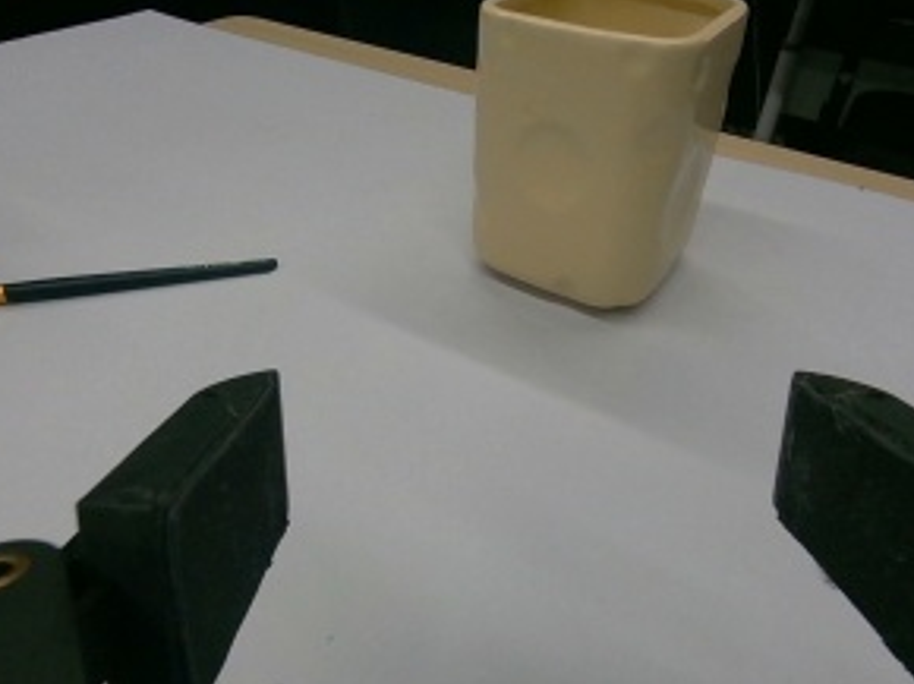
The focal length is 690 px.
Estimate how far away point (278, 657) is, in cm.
17.5
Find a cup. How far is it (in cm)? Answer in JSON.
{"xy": [603, 61], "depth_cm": 22.1}
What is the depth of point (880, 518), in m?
0.075
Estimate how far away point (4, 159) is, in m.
0.380
